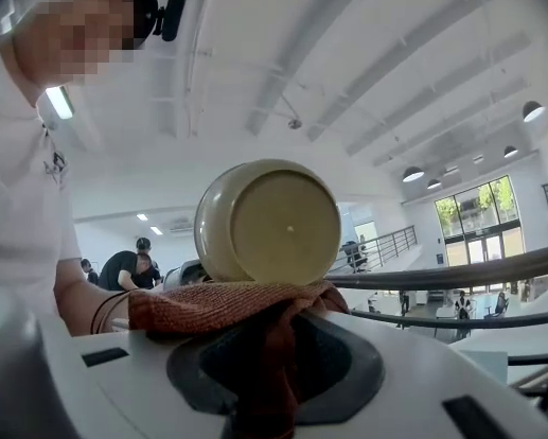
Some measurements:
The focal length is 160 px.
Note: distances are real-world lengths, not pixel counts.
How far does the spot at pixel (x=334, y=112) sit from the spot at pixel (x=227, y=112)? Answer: About 2171 millimeters.
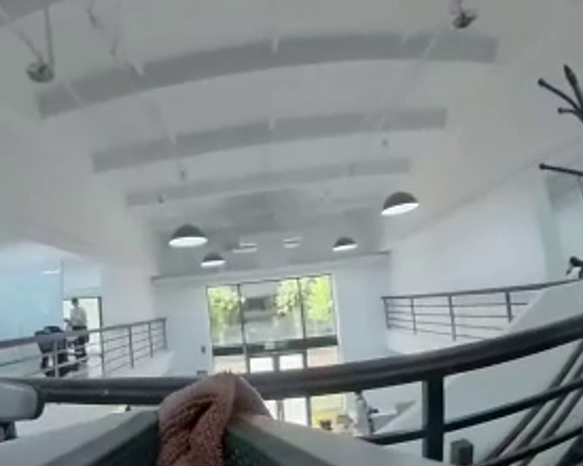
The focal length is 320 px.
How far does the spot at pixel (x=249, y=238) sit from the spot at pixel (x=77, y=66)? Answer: About 5368 millimeters.
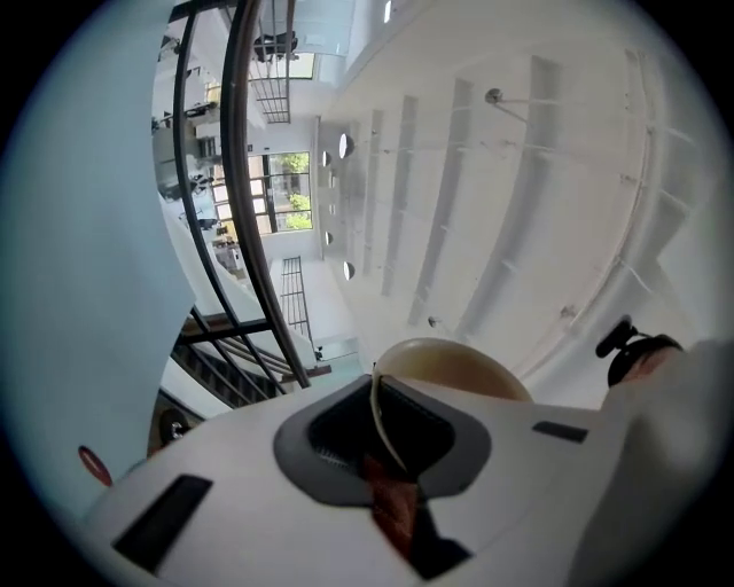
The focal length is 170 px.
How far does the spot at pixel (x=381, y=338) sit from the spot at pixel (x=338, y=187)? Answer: About 5711 millimeters.
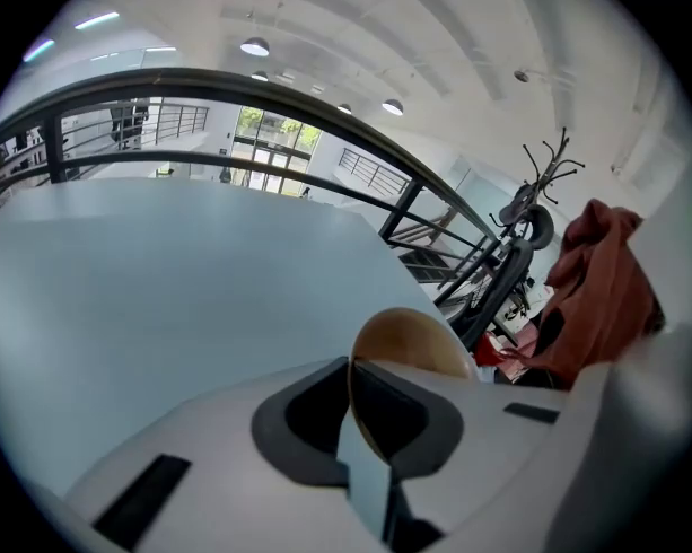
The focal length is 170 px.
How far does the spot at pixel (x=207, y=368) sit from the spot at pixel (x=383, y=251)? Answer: About 427 millimeters.
